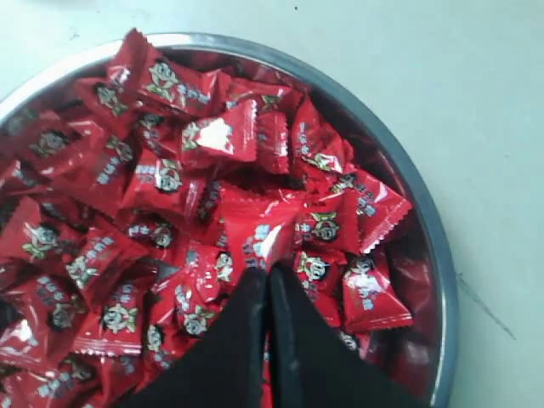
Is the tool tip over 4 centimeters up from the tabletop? yep
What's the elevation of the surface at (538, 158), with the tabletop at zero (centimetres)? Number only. 0.0
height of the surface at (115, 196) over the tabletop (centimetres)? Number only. 2.5
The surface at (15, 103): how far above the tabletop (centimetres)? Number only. 3.5
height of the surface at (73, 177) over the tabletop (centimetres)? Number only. 3.6
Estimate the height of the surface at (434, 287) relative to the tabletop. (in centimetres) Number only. 3.3
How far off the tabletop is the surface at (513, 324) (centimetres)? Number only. 0.0
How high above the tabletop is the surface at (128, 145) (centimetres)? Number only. 1.8
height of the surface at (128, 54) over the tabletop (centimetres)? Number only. 4.6
